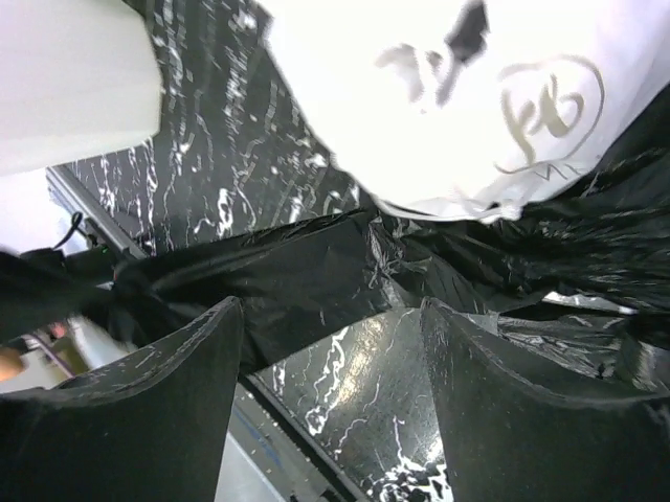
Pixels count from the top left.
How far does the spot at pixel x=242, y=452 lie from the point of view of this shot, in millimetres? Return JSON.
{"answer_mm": 582}
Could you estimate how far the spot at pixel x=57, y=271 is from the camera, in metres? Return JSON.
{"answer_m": 0.270}
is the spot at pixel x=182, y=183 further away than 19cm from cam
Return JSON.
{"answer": true}
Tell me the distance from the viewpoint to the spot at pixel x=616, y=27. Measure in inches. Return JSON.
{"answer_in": 4.2}
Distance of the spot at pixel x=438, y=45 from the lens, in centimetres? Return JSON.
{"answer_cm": 13.8}
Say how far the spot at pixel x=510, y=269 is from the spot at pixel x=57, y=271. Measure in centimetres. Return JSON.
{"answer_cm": 28.9}
